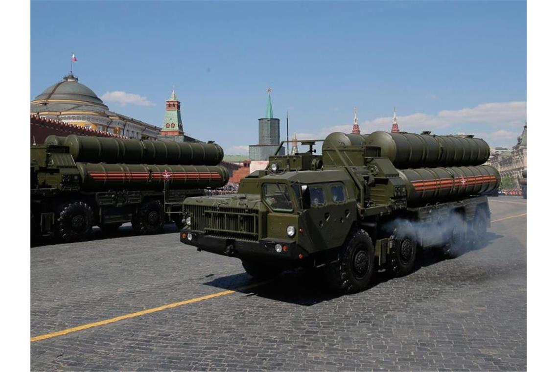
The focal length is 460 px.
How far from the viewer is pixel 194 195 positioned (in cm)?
2189

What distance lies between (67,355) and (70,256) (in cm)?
872

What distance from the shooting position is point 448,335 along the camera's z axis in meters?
7.56

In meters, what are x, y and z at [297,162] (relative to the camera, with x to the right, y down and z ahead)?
(0.50, -0.64, 12.55)

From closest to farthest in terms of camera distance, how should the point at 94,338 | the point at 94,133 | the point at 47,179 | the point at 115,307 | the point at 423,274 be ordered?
the point at 94,338, the point at 115,307, the point at 423,274, the point at 47,179, the point at 94,133

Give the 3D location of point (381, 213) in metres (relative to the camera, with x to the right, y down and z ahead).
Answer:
(2.46, 0.65, 11.05)

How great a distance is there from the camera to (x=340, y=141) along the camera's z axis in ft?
43.7

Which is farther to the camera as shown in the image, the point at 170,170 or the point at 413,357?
the point at 170,170

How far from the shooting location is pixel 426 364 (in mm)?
6418

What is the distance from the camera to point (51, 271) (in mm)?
12406

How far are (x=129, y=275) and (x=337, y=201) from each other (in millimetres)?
5926

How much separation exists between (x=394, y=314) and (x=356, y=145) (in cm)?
580

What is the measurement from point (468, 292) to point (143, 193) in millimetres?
14091

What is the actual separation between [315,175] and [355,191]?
1668mm

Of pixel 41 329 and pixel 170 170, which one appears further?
pixel 170 170

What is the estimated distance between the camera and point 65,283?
11125 millimetres

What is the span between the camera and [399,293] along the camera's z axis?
33.4 ft

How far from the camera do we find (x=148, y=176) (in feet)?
65.4

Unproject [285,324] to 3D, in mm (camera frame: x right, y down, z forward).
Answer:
(109, 2459, 8148)

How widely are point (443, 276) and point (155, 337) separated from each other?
7741mm

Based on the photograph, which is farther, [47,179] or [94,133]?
[94,133]

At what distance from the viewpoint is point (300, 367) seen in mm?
6305

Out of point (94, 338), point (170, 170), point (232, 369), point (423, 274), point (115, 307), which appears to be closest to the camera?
point (232, 369)
